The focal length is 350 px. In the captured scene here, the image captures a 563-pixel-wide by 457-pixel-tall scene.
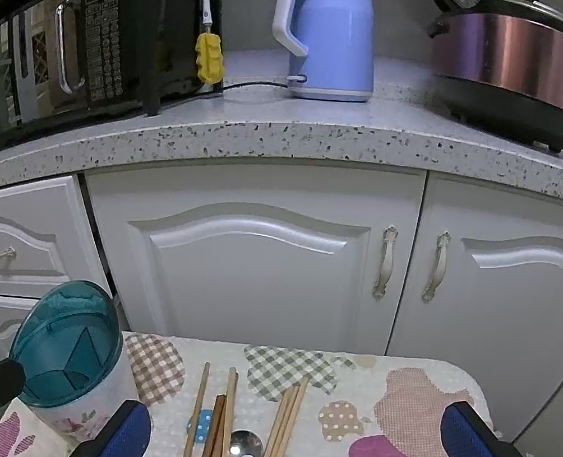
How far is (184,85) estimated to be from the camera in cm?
58.8

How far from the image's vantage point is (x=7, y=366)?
11.3 cm

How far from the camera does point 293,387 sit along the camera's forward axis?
34.5cm

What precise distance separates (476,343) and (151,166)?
551 millimetres

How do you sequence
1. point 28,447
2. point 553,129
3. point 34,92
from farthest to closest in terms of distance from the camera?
point 34,92, point 553,129, point 28,447

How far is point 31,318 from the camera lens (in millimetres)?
263

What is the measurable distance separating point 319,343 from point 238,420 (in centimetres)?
23.2

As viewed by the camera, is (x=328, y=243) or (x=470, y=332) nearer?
(x=328, y=243)

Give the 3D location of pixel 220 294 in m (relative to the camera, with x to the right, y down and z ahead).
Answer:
(-0.089, 0.094, 0.489)

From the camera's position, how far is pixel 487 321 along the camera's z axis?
458mm

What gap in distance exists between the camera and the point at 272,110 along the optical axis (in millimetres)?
439

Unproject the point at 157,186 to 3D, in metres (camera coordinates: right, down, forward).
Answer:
(-0.155, -0.058, 0.418)

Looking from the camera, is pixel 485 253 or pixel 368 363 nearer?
pixel 368 363

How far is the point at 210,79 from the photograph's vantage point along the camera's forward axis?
613 mm

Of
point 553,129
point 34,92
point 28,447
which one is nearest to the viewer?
point 28,447

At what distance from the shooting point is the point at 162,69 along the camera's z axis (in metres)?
0.48

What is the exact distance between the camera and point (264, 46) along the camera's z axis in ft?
2.41

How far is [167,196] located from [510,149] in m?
0.43

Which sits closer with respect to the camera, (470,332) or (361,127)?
(361,127)

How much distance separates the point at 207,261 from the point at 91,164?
0.21 m

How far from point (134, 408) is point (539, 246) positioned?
51.2cm

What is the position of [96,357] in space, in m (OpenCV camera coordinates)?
(-0.183, 0.117, 0.286)

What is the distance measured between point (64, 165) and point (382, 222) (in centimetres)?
41.6
